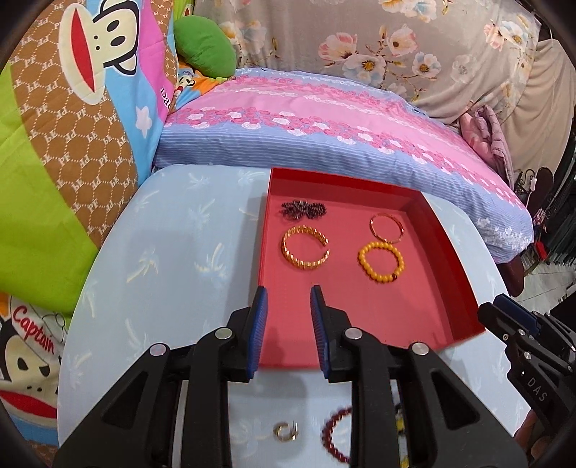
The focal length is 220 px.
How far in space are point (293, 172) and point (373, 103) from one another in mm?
743

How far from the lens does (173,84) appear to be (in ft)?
1.304

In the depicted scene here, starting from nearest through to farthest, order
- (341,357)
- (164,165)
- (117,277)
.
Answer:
(341,357)
(117,277)
(164,165)

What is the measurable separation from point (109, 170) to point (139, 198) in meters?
0.072

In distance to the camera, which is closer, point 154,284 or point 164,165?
point 154,284

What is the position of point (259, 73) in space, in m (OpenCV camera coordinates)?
(-0.125, -0.712, 0.795)

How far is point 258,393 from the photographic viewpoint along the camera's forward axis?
0.153m

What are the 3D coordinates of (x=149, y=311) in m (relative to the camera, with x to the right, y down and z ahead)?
(-0.140, 0.079, 0.183)

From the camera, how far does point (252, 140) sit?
0.382 meters

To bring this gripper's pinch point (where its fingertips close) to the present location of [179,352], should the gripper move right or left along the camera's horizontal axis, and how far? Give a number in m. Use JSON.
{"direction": "left", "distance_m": 0.042}

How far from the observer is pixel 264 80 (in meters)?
0.726

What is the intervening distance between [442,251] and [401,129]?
1.693 feet

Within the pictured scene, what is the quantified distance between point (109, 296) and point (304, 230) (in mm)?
251

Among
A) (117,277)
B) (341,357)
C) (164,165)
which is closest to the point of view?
(341,357)

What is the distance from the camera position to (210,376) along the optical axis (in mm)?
55

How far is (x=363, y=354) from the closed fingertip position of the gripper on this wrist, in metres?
0.071

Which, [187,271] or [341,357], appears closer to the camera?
[341,357]

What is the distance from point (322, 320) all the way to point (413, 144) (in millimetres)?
604

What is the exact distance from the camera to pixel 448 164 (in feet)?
1.570

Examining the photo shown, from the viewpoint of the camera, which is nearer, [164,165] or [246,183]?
[246,183]

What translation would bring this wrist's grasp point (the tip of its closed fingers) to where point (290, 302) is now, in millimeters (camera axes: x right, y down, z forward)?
(3, 34, 84)

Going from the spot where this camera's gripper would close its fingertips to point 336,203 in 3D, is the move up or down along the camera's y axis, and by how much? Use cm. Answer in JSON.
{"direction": "up", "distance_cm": 8.0}

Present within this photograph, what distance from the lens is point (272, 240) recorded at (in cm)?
26.5

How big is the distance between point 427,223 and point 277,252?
227 millimetres

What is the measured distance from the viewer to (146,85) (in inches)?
11.06

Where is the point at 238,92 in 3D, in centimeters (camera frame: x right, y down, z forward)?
(-15.2, -43.7, 57.2)

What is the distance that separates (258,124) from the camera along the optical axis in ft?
1.345
